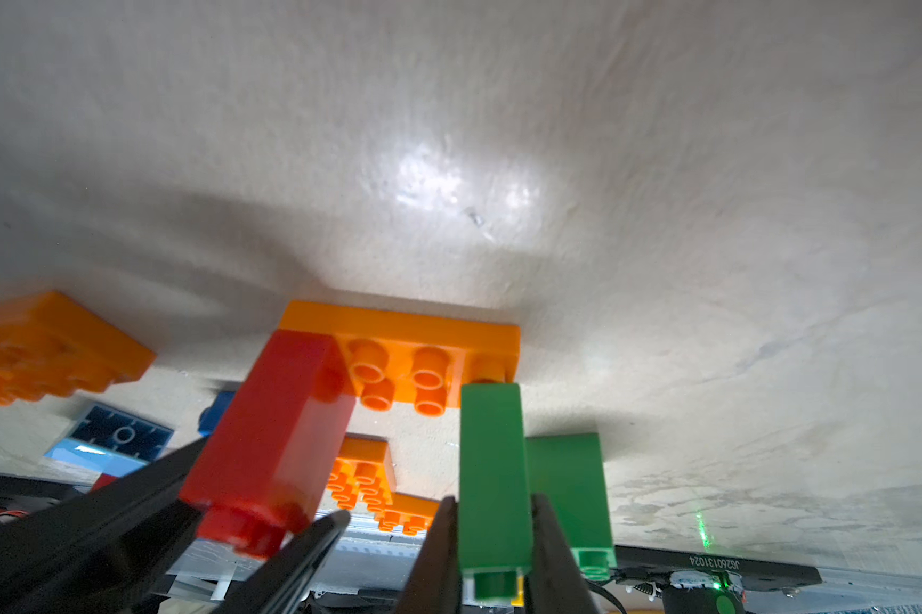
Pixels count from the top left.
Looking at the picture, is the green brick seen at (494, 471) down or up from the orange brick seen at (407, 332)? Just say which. down
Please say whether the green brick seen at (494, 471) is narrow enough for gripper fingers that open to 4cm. Yep
